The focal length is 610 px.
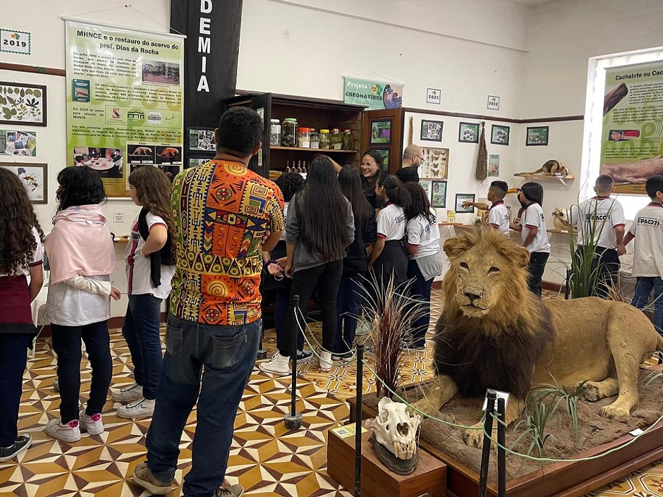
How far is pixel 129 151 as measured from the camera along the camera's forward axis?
572 cm

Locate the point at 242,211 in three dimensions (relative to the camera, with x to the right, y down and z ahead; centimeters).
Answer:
(-35, -15, 239)

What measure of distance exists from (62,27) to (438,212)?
4965mm

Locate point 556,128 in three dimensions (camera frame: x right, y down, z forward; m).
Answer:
(3.09, -1.65, 8.29)

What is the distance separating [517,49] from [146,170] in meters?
6.72

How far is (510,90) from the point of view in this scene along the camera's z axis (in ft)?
28.3

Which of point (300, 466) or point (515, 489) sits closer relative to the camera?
point (515, 489)

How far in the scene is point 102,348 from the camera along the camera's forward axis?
11.3 ft

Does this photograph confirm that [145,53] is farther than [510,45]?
No

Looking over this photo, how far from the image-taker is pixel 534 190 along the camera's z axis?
638cm

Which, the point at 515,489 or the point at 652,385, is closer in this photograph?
the point at 515,489

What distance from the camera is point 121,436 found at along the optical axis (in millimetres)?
3537

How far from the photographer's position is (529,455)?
105 inches

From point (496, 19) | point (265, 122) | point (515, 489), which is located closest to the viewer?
point (515, 489)

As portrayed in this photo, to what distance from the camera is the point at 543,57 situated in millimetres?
8458

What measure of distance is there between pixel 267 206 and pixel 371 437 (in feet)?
4.01

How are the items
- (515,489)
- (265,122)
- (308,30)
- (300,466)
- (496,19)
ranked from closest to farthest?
(515,489), (300,466), (265,122), (308,30), (496,19)

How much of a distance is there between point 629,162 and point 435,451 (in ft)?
20.2

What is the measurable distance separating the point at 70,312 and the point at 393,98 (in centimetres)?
523

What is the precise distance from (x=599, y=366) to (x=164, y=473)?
2.42 meters

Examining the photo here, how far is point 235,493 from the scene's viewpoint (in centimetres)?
286

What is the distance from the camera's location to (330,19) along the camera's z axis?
680cm

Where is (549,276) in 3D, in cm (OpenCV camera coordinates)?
(311, 40, 860)
